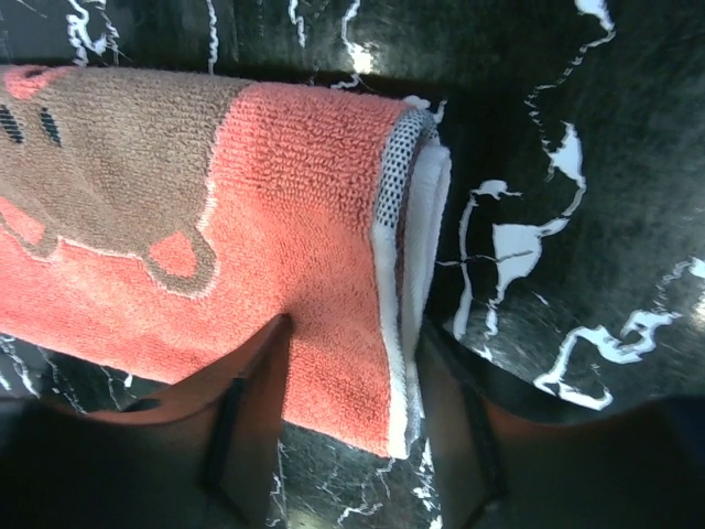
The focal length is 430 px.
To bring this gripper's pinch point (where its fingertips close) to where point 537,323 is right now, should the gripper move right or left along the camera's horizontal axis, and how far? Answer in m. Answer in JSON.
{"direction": "right", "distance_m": 0.058}

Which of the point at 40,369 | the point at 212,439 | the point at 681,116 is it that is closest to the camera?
the point at 212,439

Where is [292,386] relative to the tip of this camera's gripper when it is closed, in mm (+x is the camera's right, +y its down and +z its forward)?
(-21, 22, 2)

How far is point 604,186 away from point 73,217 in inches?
6.77

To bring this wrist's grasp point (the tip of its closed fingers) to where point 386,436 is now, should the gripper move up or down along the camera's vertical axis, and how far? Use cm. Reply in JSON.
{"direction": "down", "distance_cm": 3.6}

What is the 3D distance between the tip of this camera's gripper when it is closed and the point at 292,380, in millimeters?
28

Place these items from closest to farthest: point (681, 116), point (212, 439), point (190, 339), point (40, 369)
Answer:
point (212, 439)
point (681, 116)
point (190, 339)
point (40, 369)

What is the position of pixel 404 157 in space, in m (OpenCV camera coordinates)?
(0.011, -0.025, 0.096)

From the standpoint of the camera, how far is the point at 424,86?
11.2 cm

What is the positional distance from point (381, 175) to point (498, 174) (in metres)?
0.039

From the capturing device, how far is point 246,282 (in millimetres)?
139

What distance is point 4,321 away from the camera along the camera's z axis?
0.207 m

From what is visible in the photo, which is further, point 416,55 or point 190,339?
point 190,339

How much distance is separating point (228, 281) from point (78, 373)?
19.5 cm

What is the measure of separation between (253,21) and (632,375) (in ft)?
0.504

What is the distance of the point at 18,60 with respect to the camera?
159 mm

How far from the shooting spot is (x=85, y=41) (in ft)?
0.472

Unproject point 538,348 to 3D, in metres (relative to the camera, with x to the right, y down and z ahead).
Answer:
(0.059, 0.026, 0.139)

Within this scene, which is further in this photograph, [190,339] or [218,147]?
[190,339]

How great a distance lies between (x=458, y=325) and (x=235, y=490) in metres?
0.091

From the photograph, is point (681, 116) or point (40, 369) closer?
point (681, 116)

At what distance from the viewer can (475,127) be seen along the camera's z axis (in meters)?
0.113

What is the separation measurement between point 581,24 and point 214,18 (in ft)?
0.319

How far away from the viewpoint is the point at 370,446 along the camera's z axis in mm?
147

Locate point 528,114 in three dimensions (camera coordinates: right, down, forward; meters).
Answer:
(0.043, -0.039, 0.107)

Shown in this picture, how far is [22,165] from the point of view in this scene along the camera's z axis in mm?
146

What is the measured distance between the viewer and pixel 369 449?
0.484 feet
